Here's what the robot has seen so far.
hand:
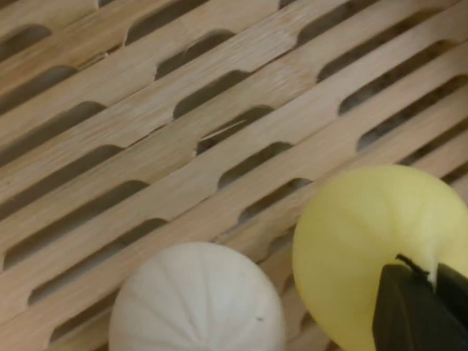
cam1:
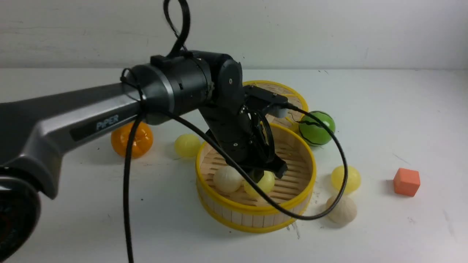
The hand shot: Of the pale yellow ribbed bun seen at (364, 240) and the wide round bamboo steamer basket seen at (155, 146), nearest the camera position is the pale yellow ribbed bun.
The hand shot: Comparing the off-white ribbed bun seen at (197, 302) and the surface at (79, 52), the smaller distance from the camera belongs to the off-white ribbed bun seen at (197, 302).
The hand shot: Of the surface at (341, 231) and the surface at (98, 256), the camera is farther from the surface at (98, 256).
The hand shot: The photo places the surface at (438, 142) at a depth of 172mm.
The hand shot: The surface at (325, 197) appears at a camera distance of 139mm.
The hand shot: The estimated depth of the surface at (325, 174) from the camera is 165mm.
